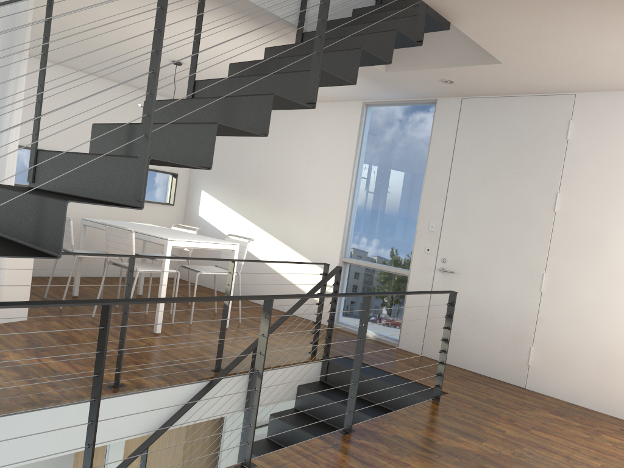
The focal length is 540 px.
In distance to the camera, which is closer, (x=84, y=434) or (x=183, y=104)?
(x=183, y=104)

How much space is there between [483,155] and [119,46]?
3.11 meters

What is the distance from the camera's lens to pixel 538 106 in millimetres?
4065

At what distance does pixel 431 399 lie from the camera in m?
3.37

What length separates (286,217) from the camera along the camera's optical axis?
5.75m

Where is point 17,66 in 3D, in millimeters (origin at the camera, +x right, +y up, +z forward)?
(-1544, 954, 2831)

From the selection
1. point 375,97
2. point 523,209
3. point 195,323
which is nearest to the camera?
point 523,209

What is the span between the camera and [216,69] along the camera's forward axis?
4.77m

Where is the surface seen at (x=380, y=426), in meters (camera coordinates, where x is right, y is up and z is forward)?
(0.36, -0.94, 2.86)

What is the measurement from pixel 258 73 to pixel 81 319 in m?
2.48

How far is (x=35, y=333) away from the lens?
363 centimetres

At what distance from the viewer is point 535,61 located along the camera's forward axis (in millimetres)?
3376

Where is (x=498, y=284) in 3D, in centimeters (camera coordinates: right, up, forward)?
(145, -29, 421)

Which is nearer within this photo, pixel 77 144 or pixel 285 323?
pixel 285 323

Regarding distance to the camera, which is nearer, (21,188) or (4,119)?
(21,188)

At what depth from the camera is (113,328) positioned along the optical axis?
4046mm

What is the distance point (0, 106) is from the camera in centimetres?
282

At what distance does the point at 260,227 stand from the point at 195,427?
7.78 feet

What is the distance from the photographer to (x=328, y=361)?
4016 mm

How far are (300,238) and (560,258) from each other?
2562 millimetres

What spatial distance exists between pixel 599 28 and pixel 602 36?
0.34 feet

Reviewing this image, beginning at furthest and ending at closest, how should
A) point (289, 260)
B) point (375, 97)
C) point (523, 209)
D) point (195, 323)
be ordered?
1. point (289, 260)
2. point (375, 97)
3. point (195, 323)
4. point (523, 209)

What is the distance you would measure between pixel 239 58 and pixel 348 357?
2.51 m
